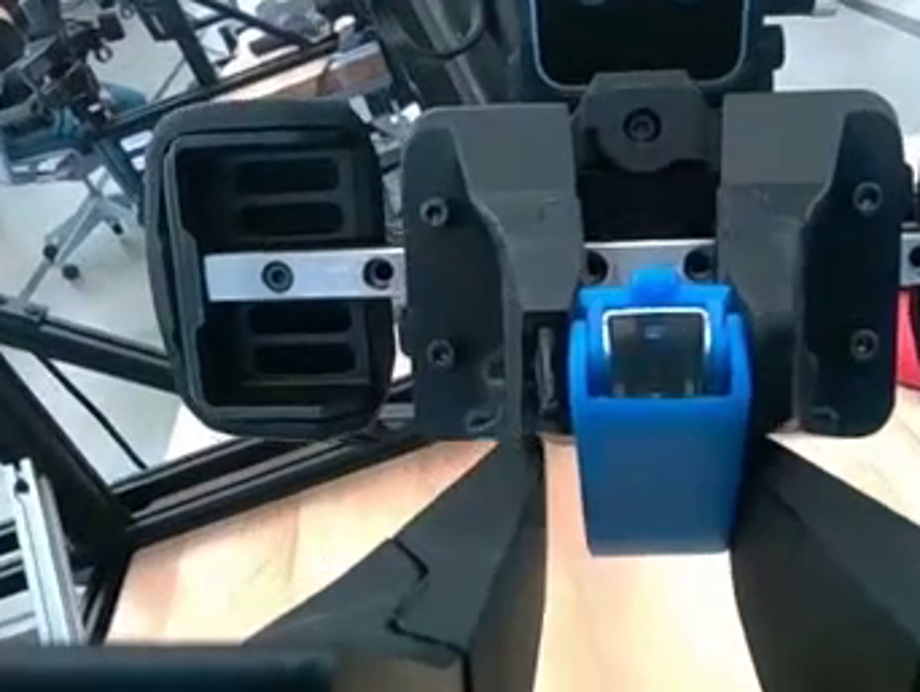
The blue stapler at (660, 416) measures 1.8cm across.
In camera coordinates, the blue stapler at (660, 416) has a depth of 8.8cm.
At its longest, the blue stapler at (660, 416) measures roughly 3.2cm.
